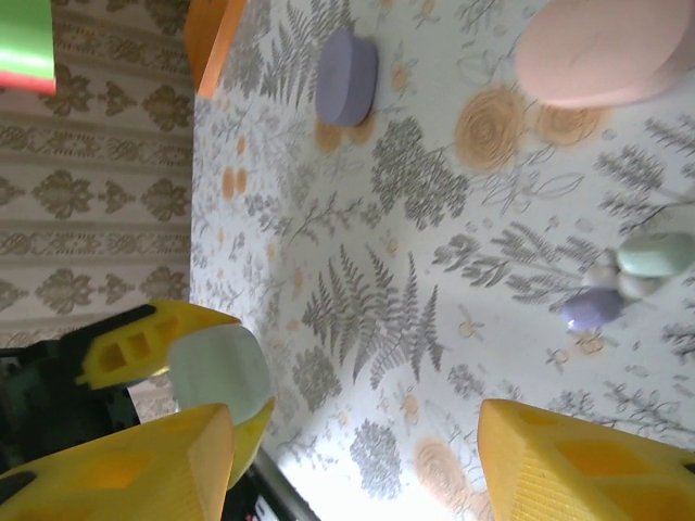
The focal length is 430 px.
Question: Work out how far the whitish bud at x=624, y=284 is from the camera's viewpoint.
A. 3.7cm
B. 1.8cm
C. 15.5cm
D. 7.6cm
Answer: C

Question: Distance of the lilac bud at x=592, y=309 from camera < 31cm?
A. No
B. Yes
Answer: B

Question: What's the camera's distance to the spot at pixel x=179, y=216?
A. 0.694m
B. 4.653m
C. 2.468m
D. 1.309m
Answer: A

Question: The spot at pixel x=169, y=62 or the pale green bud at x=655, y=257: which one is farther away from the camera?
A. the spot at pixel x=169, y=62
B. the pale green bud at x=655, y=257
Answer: A

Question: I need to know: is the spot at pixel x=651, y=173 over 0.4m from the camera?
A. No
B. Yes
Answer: A

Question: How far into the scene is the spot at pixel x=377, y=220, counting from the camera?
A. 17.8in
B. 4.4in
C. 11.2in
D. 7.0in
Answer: C

